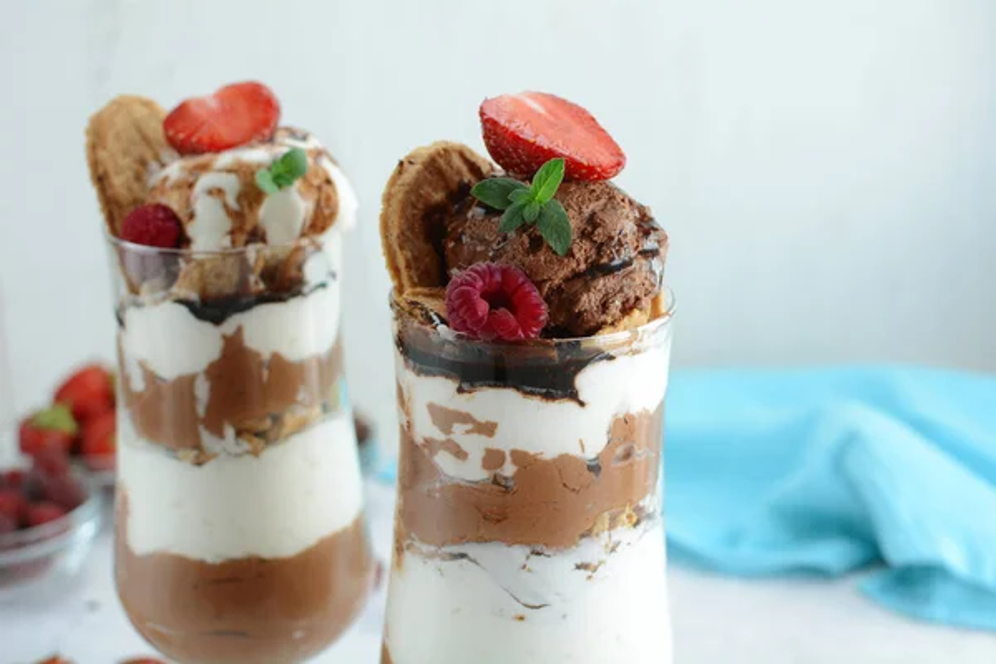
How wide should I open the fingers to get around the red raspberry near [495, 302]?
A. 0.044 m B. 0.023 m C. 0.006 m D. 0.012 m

B

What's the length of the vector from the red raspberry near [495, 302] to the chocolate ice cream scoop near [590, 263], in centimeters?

2.8 cm

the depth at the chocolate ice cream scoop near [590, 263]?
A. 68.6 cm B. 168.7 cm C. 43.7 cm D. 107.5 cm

C

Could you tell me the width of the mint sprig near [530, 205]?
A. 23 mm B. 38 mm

A

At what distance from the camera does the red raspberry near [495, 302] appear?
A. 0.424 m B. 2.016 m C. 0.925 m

A

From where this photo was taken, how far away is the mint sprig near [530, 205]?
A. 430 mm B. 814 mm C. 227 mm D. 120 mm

A

